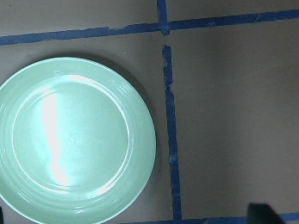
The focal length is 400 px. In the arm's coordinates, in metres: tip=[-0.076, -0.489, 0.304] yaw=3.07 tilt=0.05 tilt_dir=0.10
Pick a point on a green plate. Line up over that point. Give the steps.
Green plate: at (68, 140)
Where the gripper would land: (115, 90)
Gap right in the picture ~ -0.058 m
Gap up in the picture ~ -0.062 m
Picture right, in the arm's axes = (cos(yaw), sin(yaw)) = (cos(3.07), sin(3.07)) = (-0.997, 0.072)
Picture up, in the arm's axes = (-sin(yaw), cos(yaw)) = (-0.072, -0.997)
Move = gap right * picture right + gap up * picture up = -0.058 * (-0.997, 0.072) + (-0.062) * (-0.072, -0.997) = (0.062, 0.058) m
Goal = tip + move = (-0.076, -0.489) + (0.062, 0.058) = (-0.014, -0.431) m
Distance to move = sqrt(0.062**2 + 0.058**2) = 0.085 m
Already lined up (within 0.02 m)? 0.085 >= 0.02, so no
